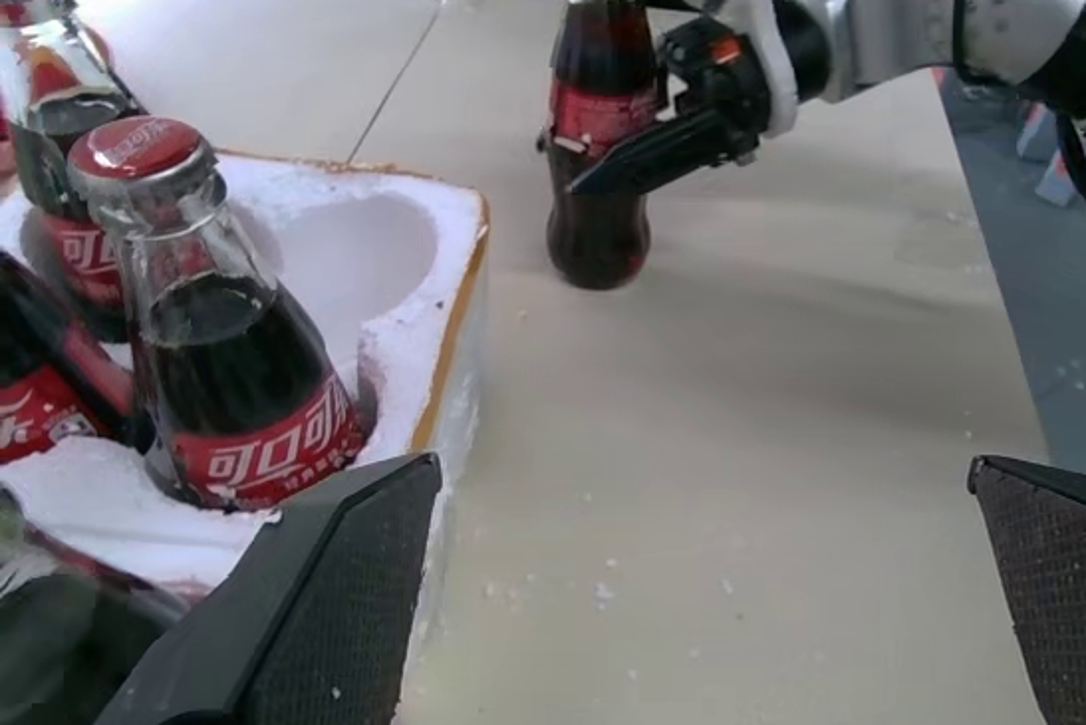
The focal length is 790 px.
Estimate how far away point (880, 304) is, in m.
0.42
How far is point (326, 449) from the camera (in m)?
0.23
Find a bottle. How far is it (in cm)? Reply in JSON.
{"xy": [606, 58], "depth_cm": 32.9}
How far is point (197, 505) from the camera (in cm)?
22.0
